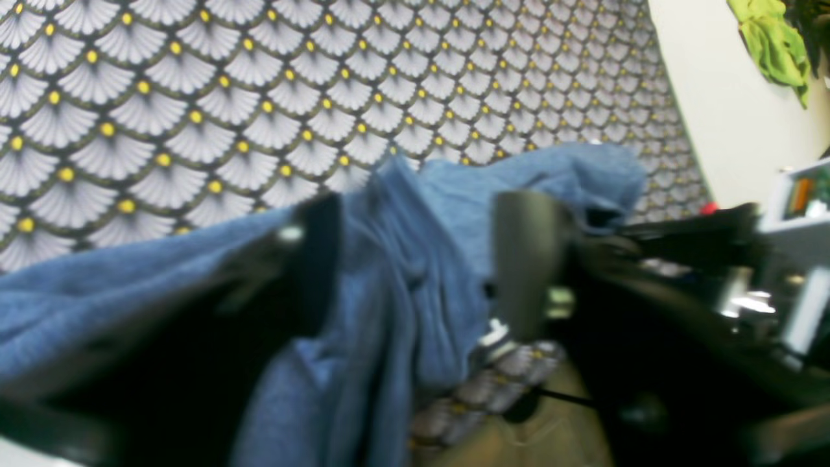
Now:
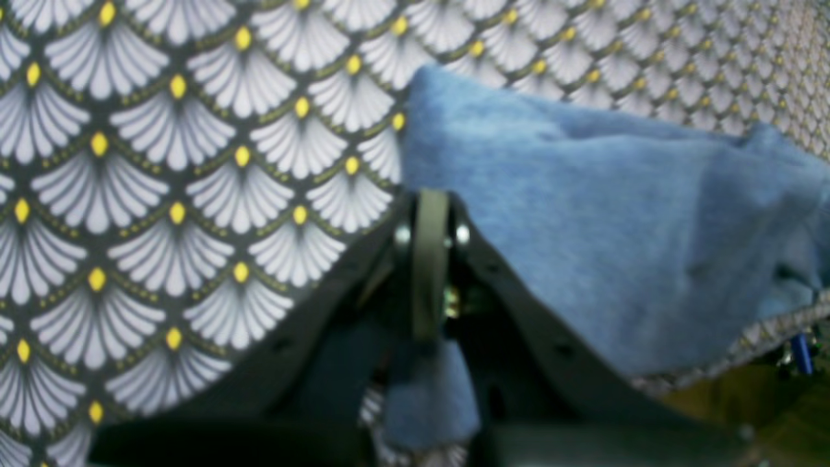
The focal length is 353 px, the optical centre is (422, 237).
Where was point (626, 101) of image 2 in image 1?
[271, 193]
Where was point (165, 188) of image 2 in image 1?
out of view
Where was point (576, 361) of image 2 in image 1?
on the gripper
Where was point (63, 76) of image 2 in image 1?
out of view
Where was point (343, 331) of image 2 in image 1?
on the gripper
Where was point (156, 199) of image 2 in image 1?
out of view
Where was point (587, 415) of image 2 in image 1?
on the gripper
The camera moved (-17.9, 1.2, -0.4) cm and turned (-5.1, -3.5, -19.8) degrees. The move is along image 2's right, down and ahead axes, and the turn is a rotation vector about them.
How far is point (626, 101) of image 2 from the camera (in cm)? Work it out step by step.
Same point in image 1: (271, 193)
Lens distortion: small
Without the rotation = (271, 193) rotated by (5.1, 3.5, 19.8) degrees = (322, 117)
Disparity in x = 322 - 626 = -304 px
Pixels from centre = 322 - 422 = -100 px
Depth = (focal length * move right - pixels from centre * move ahead) / disparity = (353 * (-17.9) - (-100) * (-0.4)) / (-304) = (-6318.7 - 40) / (-304) = -6358.7 / (-304) = 20.9 cm
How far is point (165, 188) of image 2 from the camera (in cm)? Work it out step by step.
Same point in image 1: out of view, so can't triangulate
Estimated depth ≈ 11.0 cm
